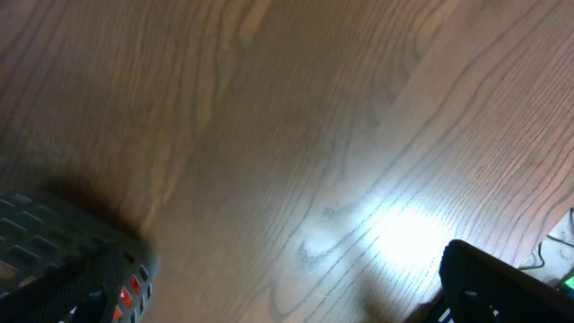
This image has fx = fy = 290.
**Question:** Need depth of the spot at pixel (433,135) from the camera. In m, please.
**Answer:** 0.35 meters.

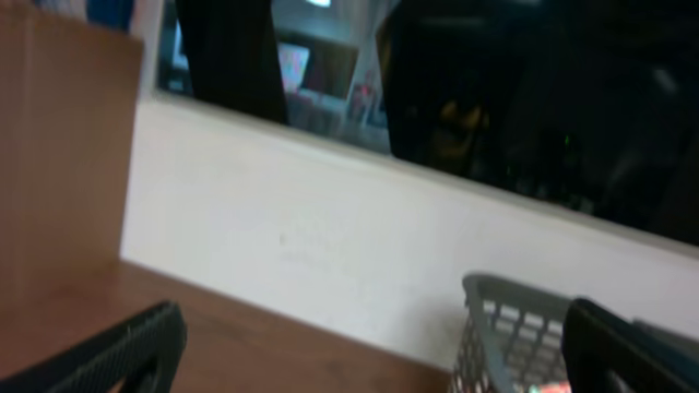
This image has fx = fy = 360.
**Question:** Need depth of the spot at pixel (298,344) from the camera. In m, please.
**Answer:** 0.68 meters.

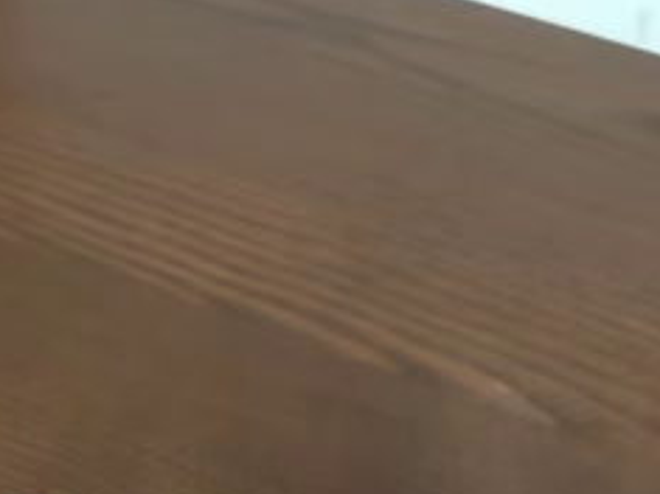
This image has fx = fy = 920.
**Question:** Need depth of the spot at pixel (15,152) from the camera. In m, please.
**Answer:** 0.43 meters.

